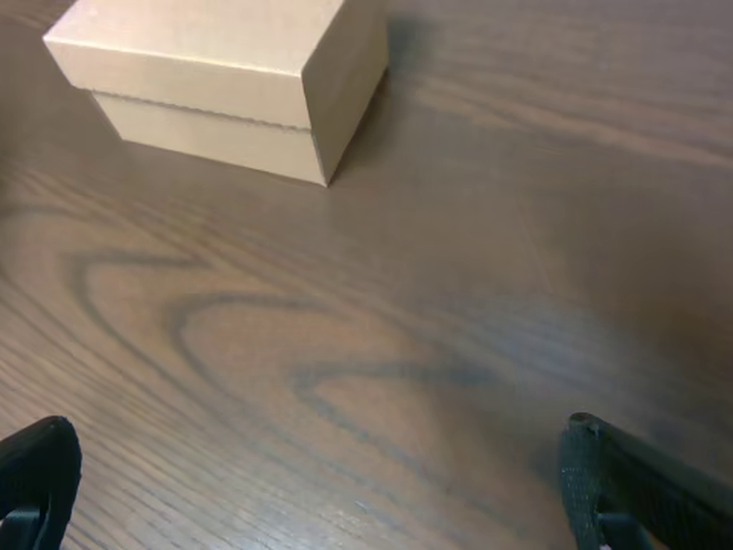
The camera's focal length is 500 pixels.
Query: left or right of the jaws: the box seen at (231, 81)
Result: left
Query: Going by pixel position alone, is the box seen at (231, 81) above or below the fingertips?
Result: above
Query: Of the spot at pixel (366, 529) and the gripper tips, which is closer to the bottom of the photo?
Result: the spot at pixel (366, 529)
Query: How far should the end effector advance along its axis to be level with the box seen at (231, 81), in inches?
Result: 9.3 inches
